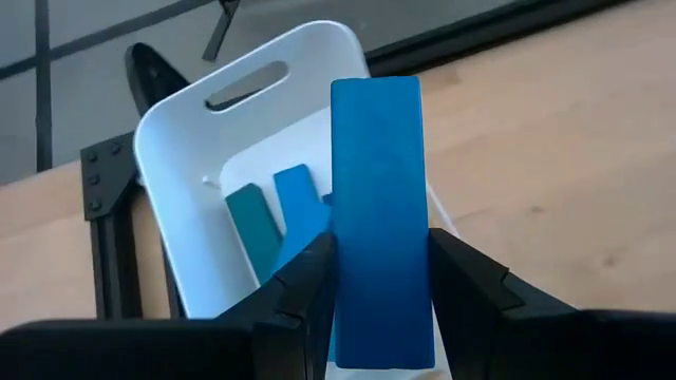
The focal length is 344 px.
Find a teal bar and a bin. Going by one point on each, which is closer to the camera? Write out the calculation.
Teal bar: pixel (253, 227), depth ≈ 23.7 cm
Bin: pixel (169, 158), depth ≈ 21.1 cm
Comparison: 21.1 < 23.7
Closer: bin
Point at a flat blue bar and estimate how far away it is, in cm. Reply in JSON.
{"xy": [379, 201], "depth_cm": 10.2}
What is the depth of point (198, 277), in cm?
18.5
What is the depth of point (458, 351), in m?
0.080
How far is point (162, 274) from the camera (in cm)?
25.8
